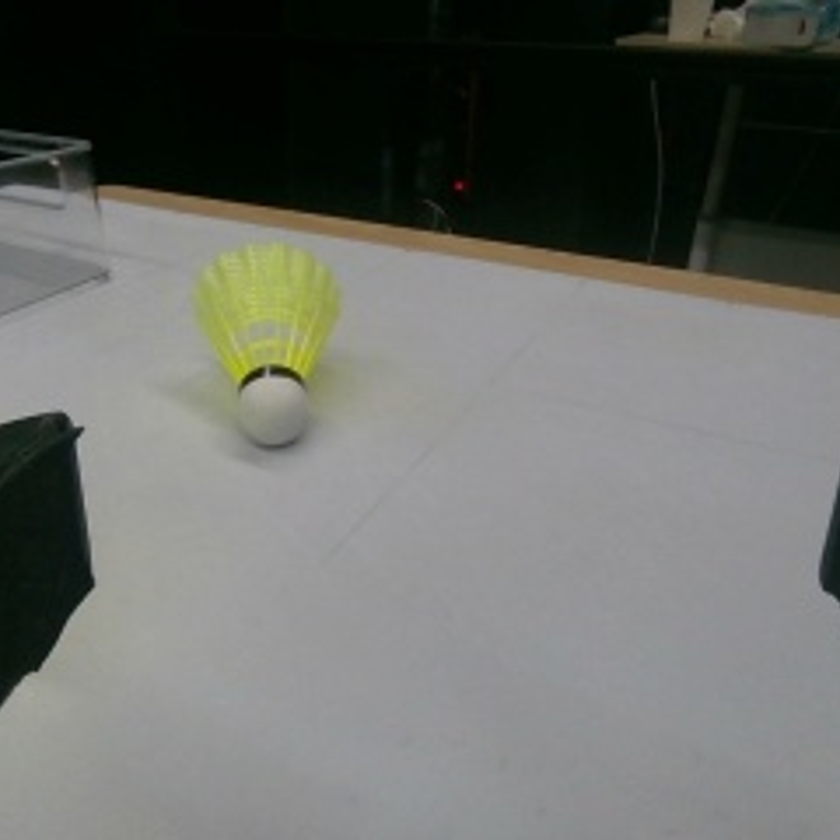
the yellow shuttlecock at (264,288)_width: 4.5 cm
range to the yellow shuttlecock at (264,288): 30.5 cm
